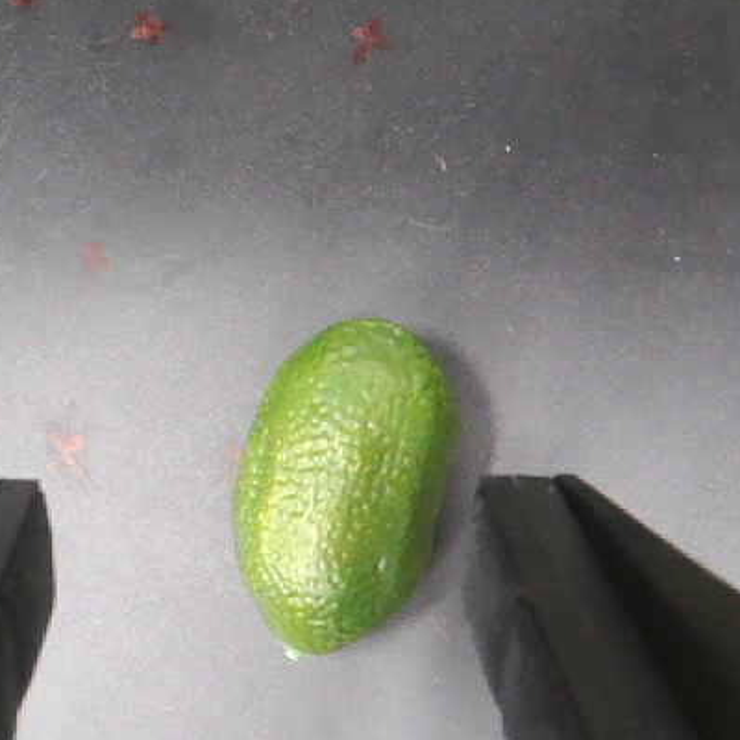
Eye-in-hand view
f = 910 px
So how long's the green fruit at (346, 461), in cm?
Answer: 8.2 cm.
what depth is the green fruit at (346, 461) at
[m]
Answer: 0.212 m.
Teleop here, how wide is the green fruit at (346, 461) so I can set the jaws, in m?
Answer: 0.049 m.
